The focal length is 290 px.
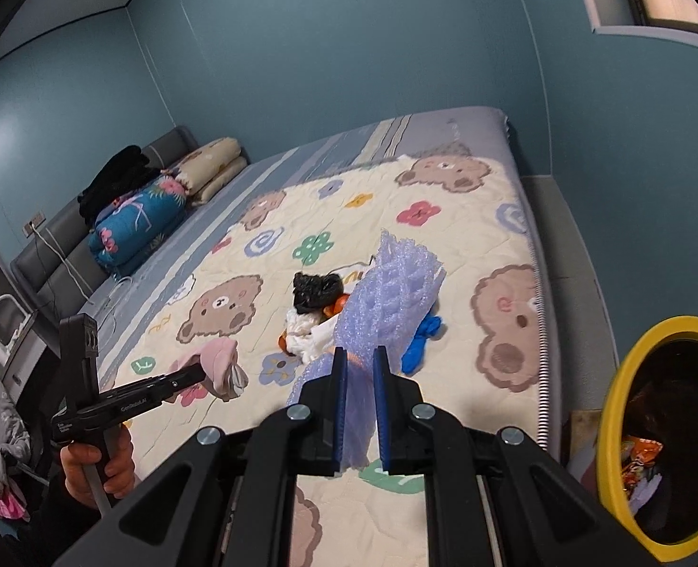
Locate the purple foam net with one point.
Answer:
(387, 301)

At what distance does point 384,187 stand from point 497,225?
31.0cm

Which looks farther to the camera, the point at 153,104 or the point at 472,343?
the point at 153,104

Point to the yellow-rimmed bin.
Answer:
(662, 438)

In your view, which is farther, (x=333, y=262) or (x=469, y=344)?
(x=333, y=262)

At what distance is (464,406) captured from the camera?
0.832ft

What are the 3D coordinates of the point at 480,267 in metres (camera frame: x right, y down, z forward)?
(0.185, -0.023, 0.382)

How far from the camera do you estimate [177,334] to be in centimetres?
57.3

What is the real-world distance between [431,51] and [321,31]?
2.114 ft

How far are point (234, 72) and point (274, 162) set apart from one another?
0.792 m

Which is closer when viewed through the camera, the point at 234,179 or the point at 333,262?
the point at 333,262

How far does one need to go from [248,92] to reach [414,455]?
2195 millimetres

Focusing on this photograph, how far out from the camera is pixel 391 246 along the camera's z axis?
6.58 inches

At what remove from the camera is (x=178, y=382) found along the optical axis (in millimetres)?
235

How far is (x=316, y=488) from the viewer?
9.63 inches

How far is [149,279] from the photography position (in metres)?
1.070

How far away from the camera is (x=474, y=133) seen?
0.888 meters

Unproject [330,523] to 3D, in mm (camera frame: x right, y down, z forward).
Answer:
(-20, 229, 208)

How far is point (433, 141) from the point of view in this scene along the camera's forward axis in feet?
3.076
